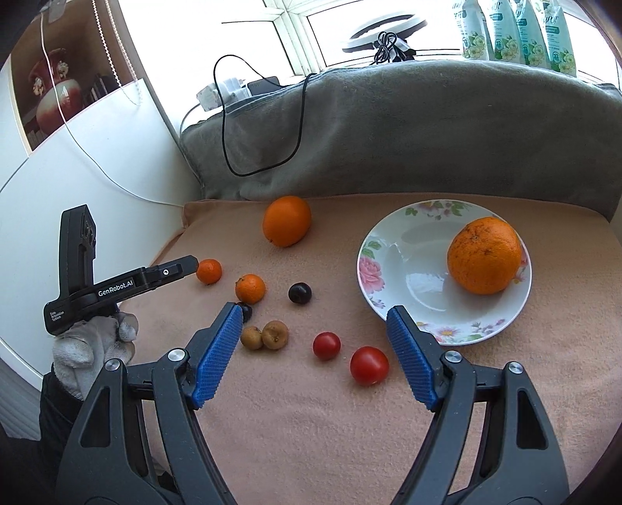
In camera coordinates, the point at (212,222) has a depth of 482 millimeters.
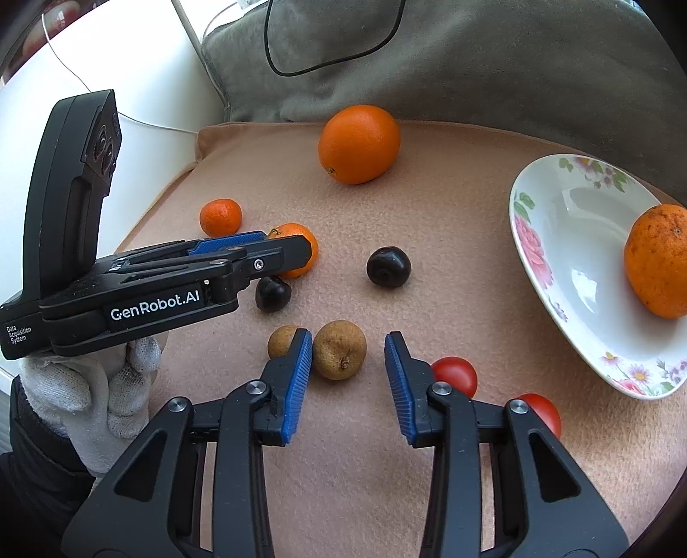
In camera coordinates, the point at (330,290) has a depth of 161 millimeters.
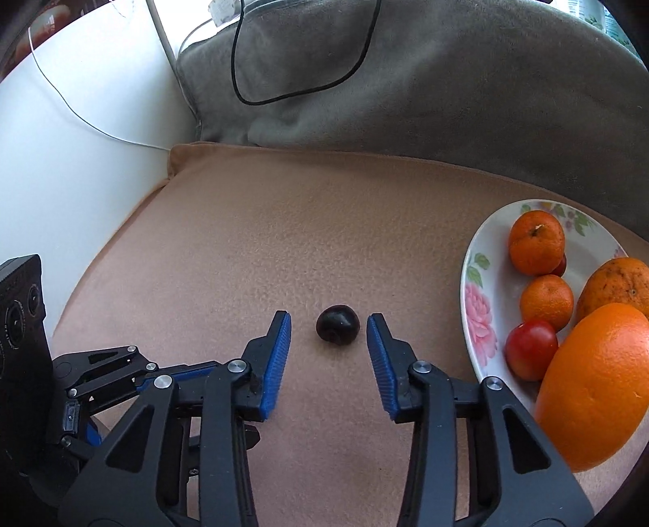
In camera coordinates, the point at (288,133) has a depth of 266 millimeters.
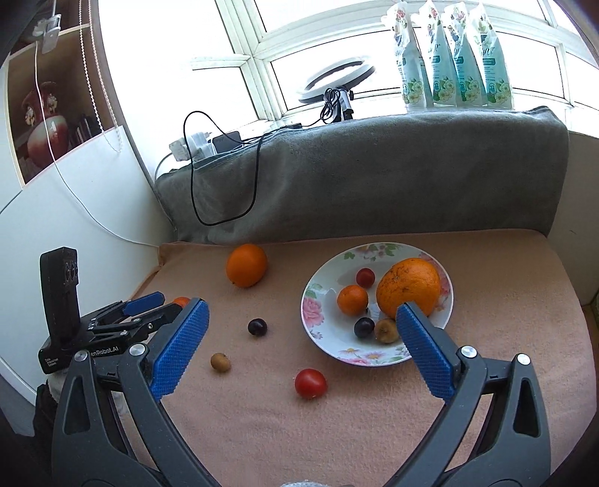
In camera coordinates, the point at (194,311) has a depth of 93 millimeters.
